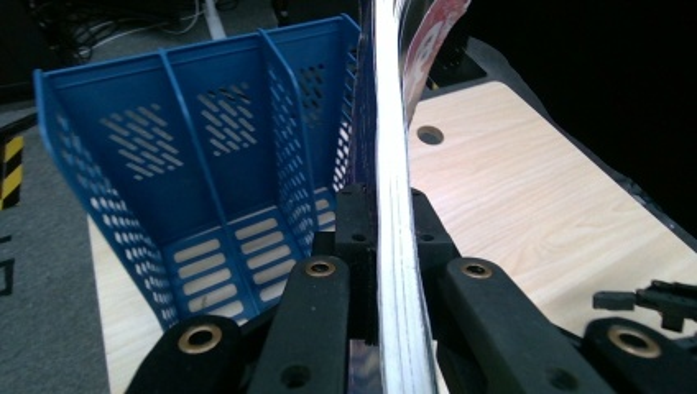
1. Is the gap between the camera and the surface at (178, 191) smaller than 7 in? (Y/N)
N.
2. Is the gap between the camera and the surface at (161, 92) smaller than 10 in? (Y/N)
N.
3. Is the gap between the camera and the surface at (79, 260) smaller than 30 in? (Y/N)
N.
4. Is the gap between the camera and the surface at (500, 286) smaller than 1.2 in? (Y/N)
N.
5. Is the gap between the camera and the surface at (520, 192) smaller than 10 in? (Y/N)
N.
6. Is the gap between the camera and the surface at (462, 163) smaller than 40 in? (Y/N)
Y.
